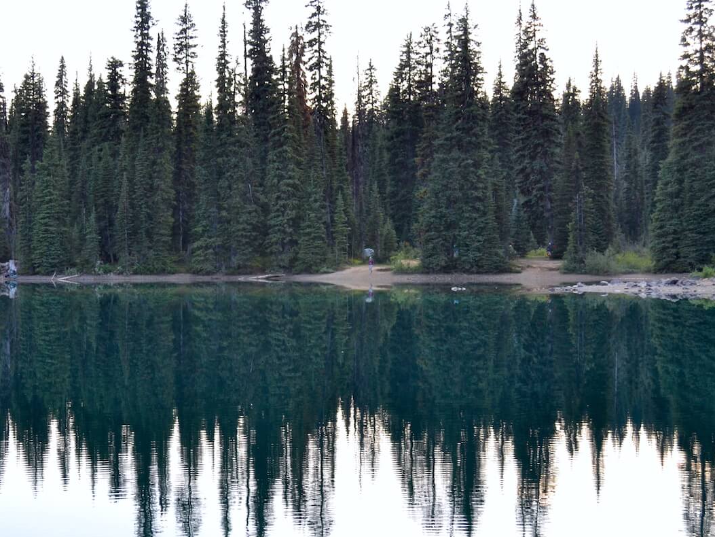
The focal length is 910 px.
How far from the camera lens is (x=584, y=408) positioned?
19.1 metres

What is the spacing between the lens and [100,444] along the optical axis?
15691 mm

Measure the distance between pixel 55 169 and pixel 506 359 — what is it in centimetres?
5740

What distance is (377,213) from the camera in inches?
2955

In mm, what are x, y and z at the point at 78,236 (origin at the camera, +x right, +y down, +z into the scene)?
(-23176, -2626, 74602)

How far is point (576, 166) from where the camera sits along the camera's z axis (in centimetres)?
6635

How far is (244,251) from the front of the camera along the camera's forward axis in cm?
7101

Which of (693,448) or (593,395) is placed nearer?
(693,448)

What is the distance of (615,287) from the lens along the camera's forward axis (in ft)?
176

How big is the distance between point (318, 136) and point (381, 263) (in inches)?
506

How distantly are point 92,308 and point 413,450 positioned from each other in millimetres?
31113

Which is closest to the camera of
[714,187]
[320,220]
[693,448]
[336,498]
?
[336,498]

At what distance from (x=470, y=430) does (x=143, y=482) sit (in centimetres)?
620

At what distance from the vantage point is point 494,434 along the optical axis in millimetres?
16562

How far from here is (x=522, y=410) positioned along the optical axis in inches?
737

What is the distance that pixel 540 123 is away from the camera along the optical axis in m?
71.8

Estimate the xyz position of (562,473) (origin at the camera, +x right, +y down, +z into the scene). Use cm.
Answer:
(311, 312, 1416)

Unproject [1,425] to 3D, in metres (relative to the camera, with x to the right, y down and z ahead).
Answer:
(-6.93, 3.05, 17.42)

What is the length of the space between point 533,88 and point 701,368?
51950 mm

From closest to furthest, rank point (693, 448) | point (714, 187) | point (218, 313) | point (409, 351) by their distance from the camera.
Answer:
1. point (693, 448)
2. point (409, 351)
3. point (218, 313)
4. point (714, 187)

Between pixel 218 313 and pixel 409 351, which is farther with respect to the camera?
pixel 218 313

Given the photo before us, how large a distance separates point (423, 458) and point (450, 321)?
70.2 ft

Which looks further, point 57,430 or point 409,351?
point 409,351
